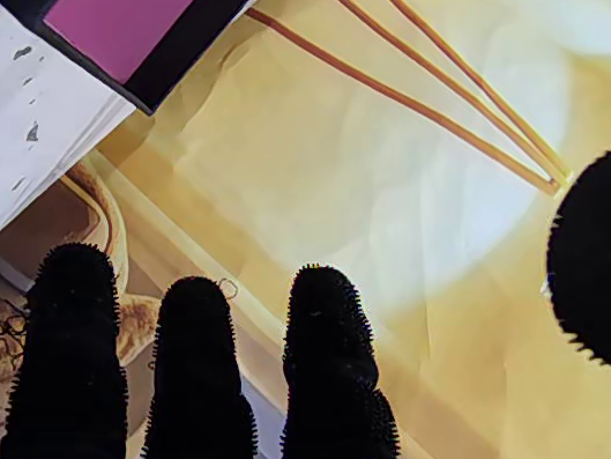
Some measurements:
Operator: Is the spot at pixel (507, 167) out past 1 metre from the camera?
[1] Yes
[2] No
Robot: [2] No
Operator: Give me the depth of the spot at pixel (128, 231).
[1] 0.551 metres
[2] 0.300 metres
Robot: [1] 0.551 metres
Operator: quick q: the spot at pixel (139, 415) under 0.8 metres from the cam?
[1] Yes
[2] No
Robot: [1] Yes
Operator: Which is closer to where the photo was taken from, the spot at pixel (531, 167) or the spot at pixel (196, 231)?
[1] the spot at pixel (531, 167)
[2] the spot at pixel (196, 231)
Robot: [2] the spot at pixel (196, 231)
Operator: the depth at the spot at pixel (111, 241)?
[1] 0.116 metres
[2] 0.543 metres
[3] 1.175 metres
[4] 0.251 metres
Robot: [2] 0.543 metres
